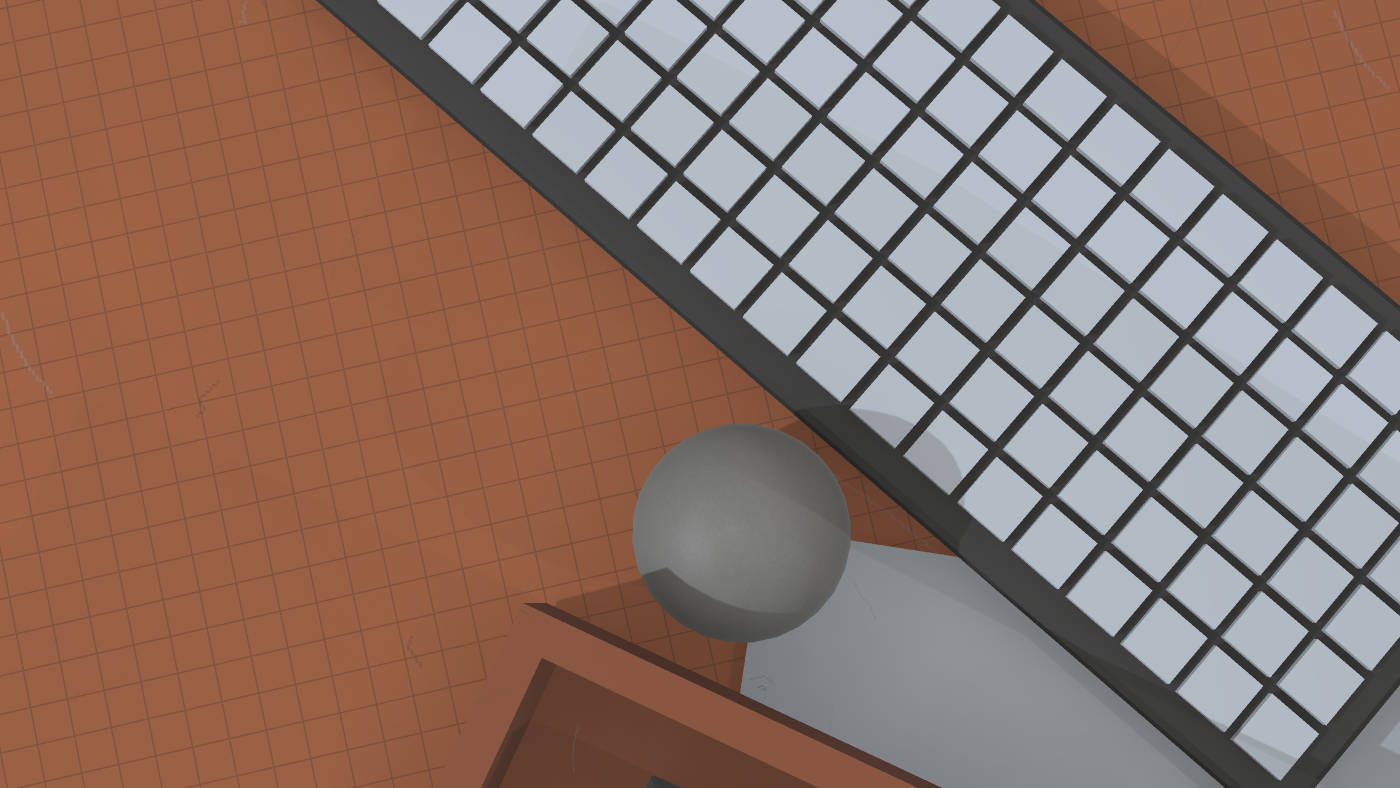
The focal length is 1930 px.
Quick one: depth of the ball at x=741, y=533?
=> Around 18.7 inches
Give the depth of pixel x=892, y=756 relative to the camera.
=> Around 20.7 inches
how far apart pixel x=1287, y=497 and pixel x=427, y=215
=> Around 9.7 inches
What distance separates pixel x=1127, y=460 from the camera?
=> Around 20.3 inches
